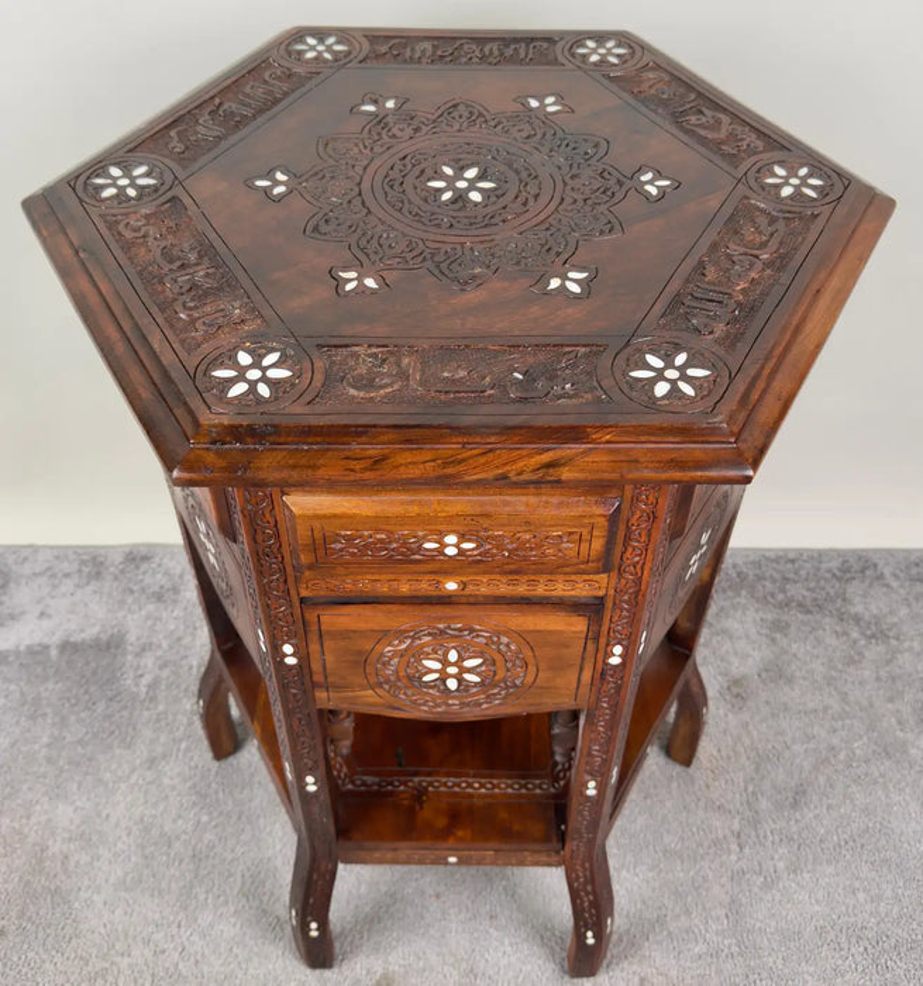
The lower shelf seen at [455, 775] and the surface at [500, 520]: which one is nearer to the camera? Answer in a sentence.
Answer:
Of the lower shelf seen at [455, 775] and the surface at [500, 520], the lower depth value goes to the surface at [500, 520].
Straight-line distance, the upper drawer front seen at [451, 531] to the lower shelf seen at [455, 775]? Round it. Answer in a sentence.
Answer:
The upper drawer front seen at [451, 531] and the lower shelf seen at [455, 775] sit about 0.4 meters from each other.
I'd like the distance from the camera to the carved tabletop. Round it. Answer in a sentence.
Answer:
The distance from the camera to the carved tabletop is 1.0 meters.
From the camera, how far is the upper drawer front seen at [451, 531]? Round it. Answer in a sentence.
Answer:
Relative to the camera, the upper drawer front seen at [451, 531] sits at a depth of 0.9 meters.
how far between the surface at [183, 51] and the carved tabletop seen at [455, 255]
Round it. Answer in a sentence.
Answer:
In the real scene, the surface at [183, 51] and the carved tabletop seen at [455, 255] are separated by 0.4 meters, point to point.
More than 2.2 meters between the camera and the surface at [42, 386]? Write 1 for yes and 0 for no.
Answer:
0
